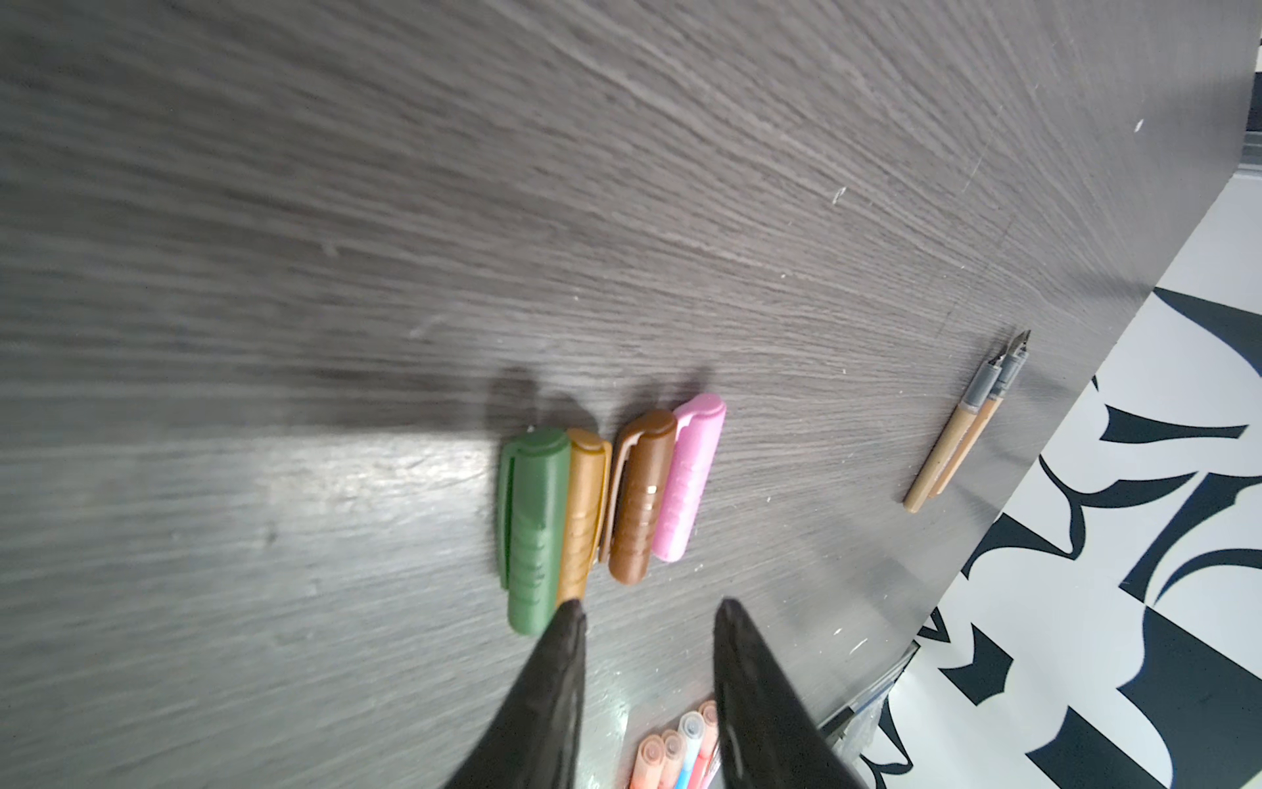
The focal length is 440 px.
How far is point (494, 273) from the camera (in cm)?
9.0
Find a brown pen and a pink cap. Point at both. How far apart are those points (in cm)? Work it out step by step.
Brown pen: pixel (646, 439), depth ≈ 12.4 cm
Pink cap: pixel (703, 412), depth ≈ 13.3 cm
Difference across the image ≈ 1.8 cm
Depth difference = 13.3 - 12.4 = 0.9 cm
Straight-line distance = sqrt(difference across the image^2 + depth difference^2) = sqrt(1.8^2 + 0.9^2) = 2.0 cm
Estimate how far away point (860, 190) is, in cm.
14.2
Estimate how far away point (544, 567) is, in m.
0.12
